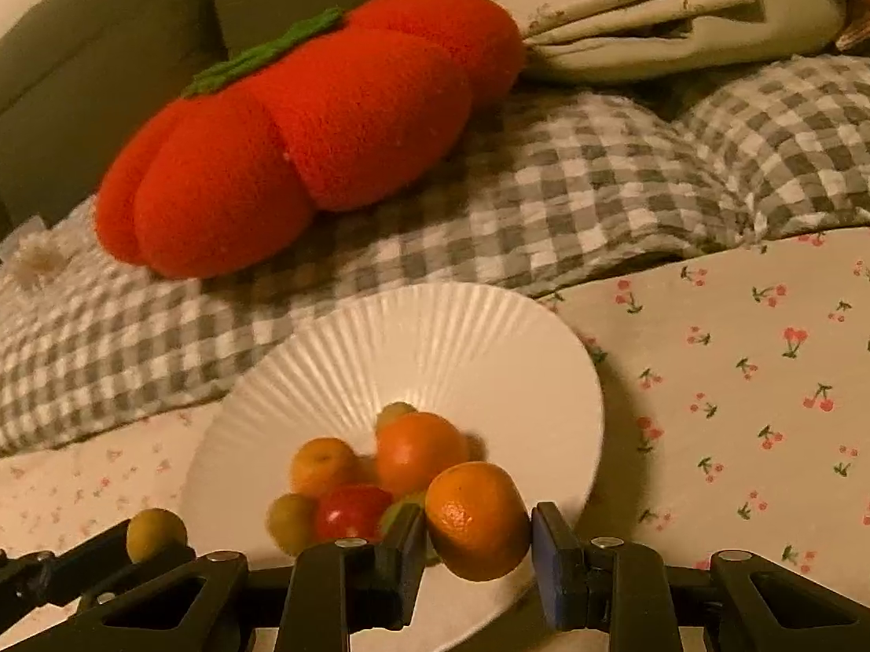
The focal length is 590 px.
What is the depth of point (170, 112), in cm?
38.4
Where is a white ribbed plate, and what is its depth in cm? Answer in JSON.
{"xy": [477, 356], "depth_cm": 29.1}
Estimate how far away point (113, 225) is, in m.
0.357
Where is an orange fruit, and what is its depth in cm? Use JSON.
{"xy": [477, 515], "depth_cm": 12.8}
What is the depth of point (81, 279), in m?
0.469
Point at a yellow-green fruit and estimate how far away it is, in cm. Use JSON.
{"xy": [154, 526], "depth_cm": 19.4}
